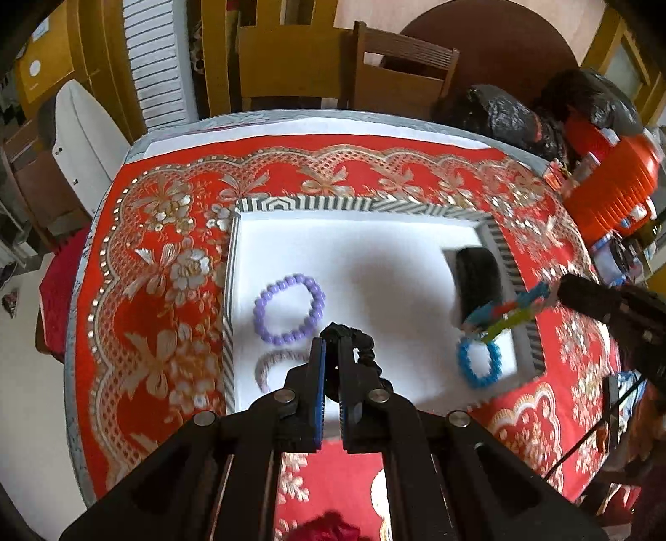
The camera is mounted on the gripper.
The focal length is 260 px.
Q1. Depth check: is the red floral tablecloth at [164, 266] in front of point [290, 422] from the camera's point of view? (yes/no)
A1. No

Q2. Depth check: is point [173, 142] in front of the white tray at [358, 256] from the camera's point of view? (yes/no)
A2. No

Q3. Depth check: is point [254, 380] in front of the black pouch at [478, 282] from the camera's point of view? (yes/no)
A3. Yes

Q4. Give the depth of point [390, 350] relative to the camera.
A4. The depth is 0.234 m.

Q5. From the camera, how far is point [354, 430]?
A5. Somewhere near 0.067 m.

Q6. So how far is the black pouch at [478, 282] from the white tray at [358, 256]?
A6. Looks like 0.140 m.

